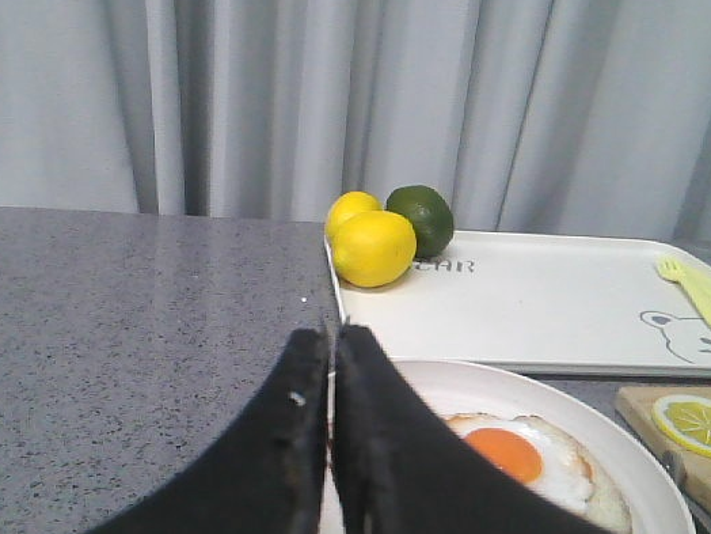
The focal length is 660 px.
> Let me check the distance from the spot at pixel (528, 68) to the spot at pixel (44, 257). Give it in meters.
about 0.519 meters
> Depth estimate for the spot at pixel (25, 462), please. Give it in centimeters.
about 34.8 centimeters
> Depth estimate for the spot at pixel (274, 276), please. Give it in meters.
about 0.590 meters
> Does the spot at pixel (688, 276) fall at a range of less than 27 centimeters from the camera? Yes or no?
no
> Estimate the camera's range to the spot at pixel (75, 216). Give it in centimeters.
about 68.9 centimeters
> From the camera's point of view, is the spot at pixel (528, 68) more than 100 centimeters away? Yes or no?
no
